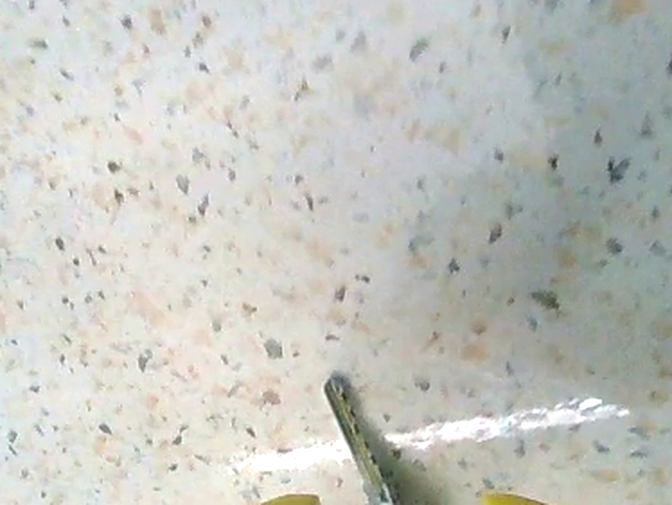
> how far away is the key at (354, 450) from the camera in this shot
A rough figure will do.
~13 centimetres
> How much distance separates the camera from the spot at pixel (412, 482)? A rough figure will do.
~13 centimetres
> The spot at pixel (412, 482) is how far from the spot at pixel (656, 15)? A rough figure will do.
~9 centimetres
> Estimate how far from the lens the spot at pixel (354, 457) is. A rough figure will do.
~13 centimetres
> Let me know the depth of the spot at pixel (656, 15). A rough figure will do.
~9 centimetres
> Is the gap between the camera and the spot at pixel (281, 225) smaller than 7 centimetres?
No
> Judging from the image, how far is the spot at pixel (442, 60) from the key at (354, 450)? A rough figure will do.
~7 centimetres
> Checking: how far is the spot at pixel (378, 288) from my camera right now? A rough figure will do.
~12 centimetres
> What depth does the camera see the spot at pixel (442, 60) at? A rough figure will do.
~11 centimetres
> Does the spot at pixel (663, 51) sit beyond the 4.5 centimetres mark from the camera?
Yes
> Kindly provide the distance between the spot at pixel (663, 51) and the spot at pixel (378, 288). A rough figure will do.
~6 centimetres
